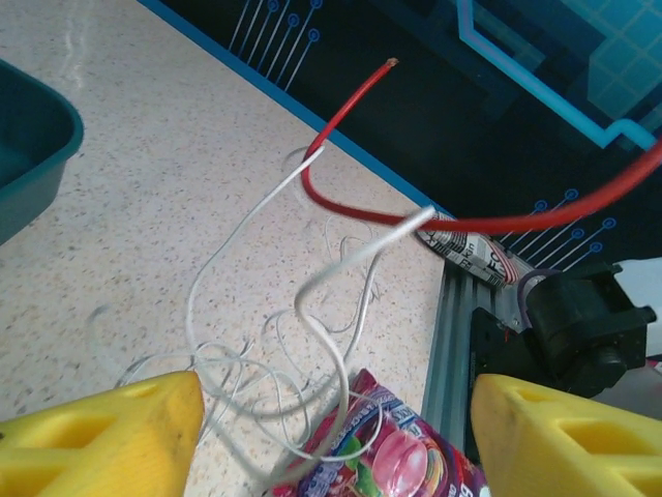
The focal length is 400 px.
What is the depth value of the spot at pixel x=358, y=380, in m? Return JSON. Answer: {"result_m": 0.307}
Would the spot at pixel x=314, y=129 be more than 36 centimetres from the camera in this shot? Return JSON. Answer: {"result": true}
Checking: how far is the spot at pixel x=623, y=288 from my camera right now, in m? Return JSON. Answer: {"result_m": 0.312}
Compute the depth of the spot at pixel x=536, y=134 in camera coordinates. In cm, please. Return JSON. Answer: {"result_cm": 56.6}
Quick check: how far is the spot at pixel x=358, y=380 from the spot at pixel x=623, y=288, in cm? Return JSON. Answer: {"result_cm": 21.9}
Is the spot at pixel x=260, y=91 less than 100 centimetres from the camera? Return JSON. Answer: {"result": true}
